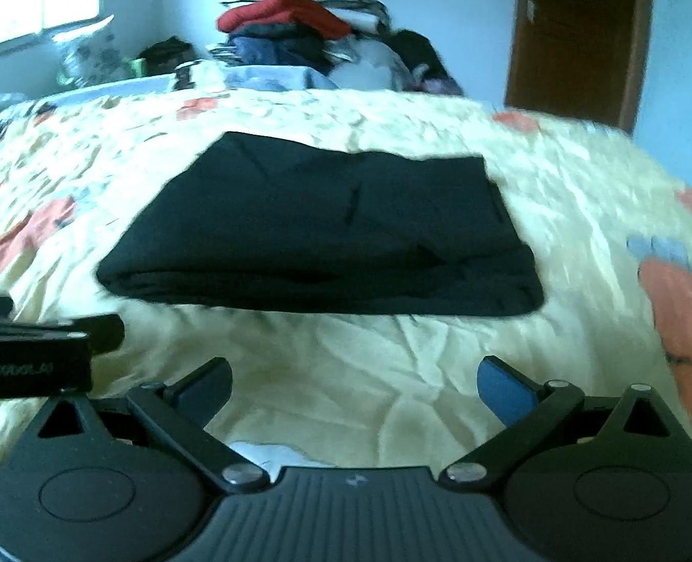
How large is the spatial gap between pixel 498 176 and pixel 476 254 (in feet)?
0.651

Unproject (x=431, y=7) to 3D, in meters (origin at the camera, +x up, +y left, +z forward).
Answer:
(1.697, -0.517, 1.881)

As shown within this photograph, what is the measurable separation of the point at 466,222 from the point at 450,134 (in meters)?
0.279

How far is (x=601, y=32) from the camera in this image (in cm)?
158.1

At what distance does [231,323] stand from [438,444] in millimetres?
123

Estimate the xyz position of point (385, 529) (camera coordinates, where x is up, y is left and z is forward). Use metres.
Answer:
(-0.034, -0.005, 0.044)

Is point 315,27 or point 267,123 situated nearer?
point 267,123

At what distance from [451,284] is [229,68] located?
1.041m

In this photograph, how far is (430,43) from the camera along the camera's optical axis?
2012 millimetres

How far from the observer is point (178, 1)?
84.23 inches

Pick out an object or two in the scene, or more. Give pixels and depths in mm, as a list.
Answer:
- pants (330, 236): 220 mm
- bed (411, 369): 175 mm

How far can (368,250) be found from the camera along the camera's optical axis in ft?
0.666

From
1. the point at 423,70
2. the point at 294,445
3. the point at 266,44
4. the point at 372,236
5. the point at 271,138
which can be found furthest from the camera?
the point at 423,70

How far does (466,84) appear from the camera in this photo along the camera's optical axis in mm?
2126

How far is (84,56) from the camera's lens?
1.568 m

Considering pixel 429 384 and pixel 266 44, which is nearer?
pixel 429 384

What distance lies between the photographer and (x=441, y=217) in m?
0.234

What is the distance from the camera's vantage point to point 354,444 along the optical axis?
0.143 meters
